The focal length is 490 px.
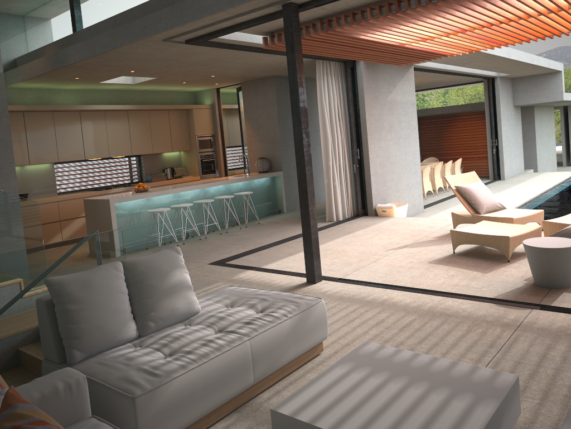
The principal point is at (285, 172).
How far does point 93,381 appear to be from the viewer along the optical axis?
8.40ft

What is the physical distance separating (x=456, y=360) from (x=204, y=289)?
2953 mm

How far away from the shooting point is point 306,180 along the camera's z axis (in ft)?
17.0

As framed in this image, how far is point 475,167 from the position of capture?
20.6m

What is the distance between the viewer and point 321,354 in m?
3.52

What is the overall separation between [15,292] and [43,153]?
646cm

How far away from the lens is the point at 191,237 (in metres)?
8.68

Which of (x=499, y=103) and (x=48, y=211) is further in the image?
(x=499, y=103)

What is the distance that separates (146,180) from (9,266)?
315 inches

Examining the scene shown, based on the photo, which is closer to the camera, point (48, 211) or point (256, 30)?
point (256, 30)

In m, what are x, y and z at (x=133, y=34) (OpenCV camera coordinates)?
(-1.91, -1.73, 6.18)

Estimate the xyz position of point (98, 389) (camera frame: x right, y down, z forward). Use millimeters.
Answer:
(-952, 1101, 2515)

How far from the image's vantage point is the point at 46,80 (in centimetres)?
847

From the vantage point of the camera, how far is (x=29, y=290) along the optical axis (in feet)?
10.8

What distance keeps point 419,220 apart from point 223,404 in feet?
20.4

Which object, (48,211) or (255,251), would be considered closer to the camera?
(255,251)

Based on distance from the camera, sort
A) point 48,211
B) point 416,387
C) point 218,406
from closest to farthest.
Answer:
point 416,387, point 218,406, point 48,211

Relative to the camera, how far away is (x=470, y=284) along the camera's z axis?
4.83m

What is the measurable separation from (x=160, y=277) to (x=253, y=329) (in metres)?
0.72

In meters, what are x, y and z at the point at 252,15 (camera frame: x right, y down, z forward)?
(-0.37, -1.74, 5.45)

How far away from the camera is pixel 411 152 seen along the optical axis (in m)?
10.6

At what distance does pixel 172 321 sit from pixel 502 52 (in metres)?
10.0

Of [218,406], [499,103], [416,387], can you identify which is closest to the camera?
[416,387]
